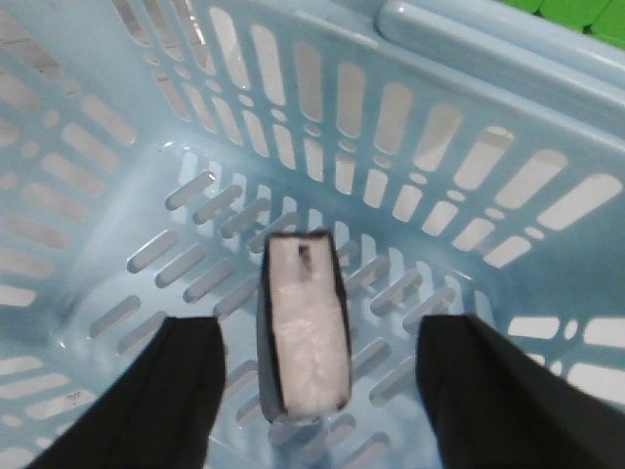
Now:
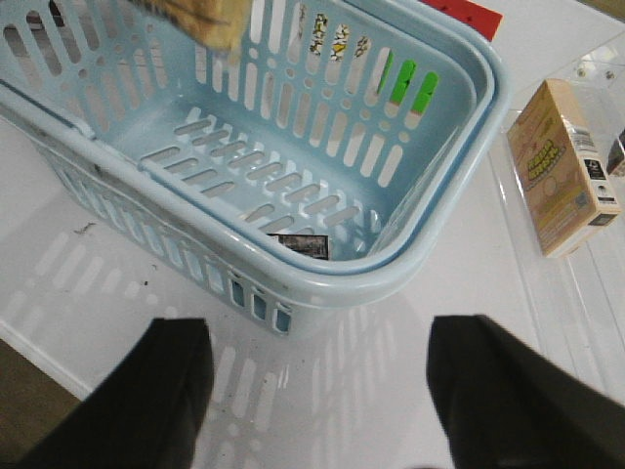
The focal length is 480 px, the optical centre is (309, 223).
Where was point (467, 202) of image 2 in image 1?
out of view
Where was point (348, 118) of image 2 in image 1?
[425, 193]
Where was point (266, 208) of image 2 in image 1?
hidden
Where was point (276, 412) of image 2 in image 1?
out of view
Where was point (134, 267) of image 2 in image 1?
hidden
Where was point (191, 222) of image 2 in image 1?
out of view
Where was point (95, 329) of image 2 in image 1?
out of view
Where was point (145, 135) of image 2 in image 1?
[127, 220]
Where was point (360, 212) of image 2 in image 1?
[458, 295]
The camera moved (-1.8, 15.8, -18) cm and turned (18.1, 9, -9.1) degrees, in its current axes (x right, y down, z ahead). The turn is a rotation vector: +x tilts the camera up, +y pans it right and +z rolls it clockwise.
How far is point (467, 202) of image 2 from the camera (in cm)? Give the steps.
In image 1: out of view, so can't triangulate
Depth ~ 49.1 cm
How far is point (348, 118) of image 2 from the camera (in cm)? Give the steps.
In image 1: (425, 193)
Lens distortion: small
With the camera's turn undone = (425, 193) rotated by (-18.1, -9, 9.1) degrees = (341, 359)
Shift in y = 359 - 118 = 241 px
Pixels from centre = 359 - 223 = 136 px
Depth = (focal length * move down - pixels from centre * move ahead) / shift = (480 * 15.8 - 136 * (-18)) / 241 = (7584 - (-2448)) / 241 = 10032 / 241 = 41.6 cm
